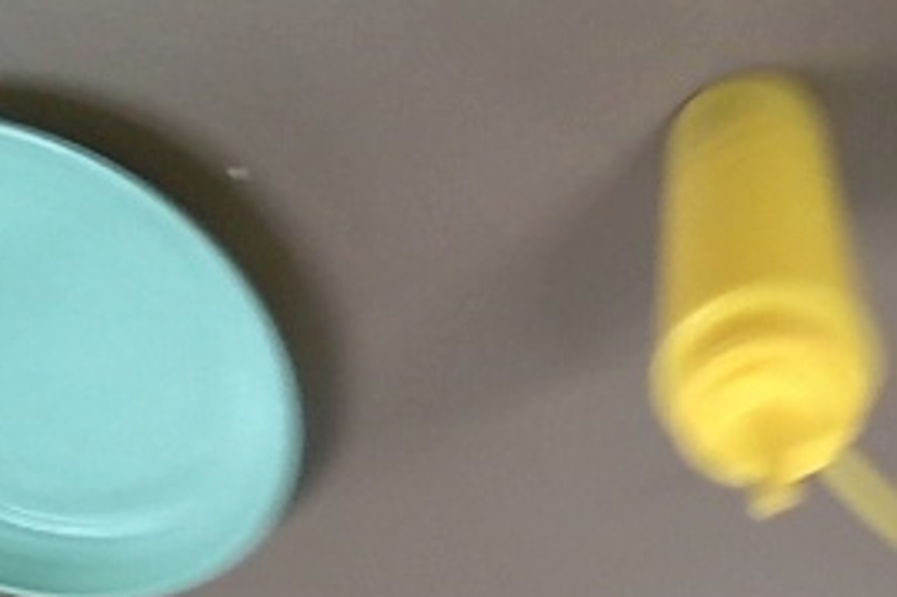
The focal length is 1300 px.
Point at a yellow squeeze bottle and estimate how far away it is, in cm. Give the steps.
Pixel: (768, 358)
Endpoints: (662, 416), (874, 326)
Size in the image = sqrt((874 - 662)^2 + (416 - 326)^2) = 230 px
Actual size: about 5.1 cm
Distance from the camera = focal length * actual size / size in the image = 1300 * 5.1 / 230 = 28.8 cm
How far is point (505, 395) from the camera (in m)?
0.46
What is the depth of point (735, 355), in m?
0.28
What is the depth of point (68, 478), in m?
0.49
